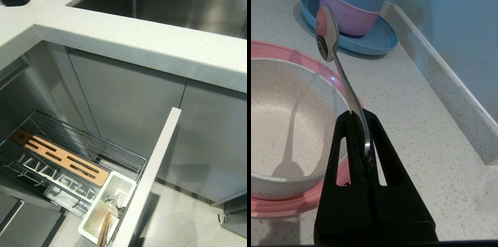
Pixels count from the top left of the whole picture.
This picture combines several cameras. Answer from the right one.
Prompt: Which lies at the greater depth: the blue plate at column 378, row 41 or the white bowl at column 270, row 127?
Response: the blue plate

Prompt: Is the separation between the spot at column 397, row 13 and the camera under 100cm? Write 1 for yes and 0 for no.
Response: 1

Prompt: Between the spot at column 448, row 29 and the spot at column 284, row 149, what's closest to the camera?
Response: the spot at column 284, row 149

Prompt: Give the depth of the spot at column 265, row 168 relative to the camera. Give it in centimeters.
Response: approximately 16.9cm

Prompt: closer to camera: the spot at column 387, row 118 or the spot at column 263, row 88?
Response: the spot at column 263, row 88

Prompt: Say how far the spot at column 270, row 23 is from the blue plate at column 378, row 41. Give it in centimeters.
Response: approximately 20.3cm

